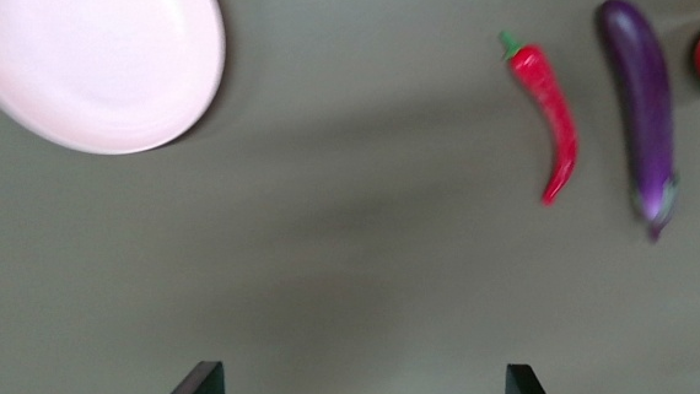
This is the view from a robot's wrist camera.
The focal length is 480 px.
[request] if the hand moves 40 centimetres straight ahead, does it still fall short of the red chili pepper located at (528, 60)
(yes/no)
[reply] no
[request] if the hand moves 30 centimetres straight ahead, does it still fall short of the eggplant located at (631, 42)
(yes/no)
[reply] no
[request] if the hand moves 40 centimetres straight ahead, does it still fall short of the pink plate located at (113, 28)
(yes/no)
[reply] no
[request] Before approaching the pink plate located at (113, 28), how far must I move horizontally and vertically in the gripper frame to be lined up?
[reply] To center the pink plate located at (113, 28) on the tool axis, the gripper moves 0.224 metres to the left and 0.179 metres up.
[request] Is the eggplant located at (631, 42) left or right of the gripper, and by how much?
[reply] Approximately 0.210 metres to the right.
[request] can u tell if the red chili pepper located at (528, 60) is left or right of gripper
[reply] Easy: right.
